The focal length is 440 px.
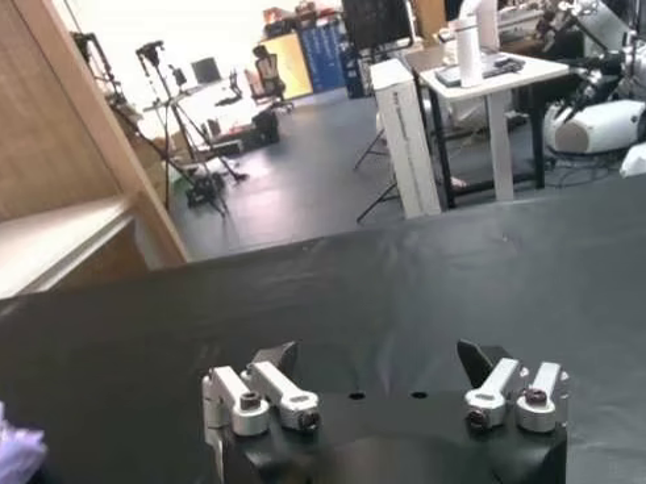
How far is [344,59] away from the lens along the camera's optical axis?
651.5cm

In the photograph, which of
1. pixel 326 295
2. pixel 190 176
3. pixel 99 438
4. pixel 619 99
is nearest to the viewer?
pixel 99 438

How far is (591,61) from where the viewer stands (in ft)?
4.237

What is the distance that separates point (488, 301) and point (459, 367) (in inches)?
3.72

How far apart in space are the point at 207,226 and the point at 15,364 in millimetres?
2815

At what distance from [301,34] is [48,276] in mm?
6349

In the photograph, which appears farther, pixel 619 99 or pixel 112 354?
pixel 619 99

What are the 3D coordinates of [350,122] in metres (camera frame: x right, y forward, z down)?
(0.322, 4.937, -1.351)

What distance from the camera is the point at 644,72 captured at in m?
1.232

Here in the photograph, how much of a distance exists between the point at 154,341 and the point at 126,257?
950mm

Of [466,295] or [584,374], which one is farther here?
[466,295]

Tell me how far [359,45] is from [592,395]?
6.723 ft

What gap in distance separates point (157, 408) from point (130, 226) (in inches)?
40.62

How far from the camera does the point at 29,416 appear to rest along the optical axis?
504 millimetres

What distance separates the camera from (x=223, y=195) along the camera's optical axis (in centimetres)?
396.1

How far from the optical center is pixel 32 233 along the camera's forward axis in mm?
1259

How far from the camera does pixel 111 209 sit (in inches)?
50.06

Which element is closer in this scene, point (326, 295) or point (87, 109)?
point (326, 295)

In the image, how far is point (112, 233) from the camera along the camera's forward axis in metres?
1.226

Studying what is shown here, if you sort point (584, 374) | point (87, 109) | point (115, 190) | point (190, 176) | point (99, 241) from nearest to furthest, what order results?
point (584, 374), point (99, 241), point (87, 109), point (115, 190), point (190, 176)

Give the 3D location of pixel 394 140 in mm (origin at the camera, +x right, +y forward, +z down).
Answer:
(212, 1277, -302)

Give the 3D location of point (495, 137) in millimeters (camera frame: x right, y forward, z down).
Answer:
(577, 1409, -349)

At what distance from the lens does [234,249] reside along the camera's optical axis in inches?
113.83
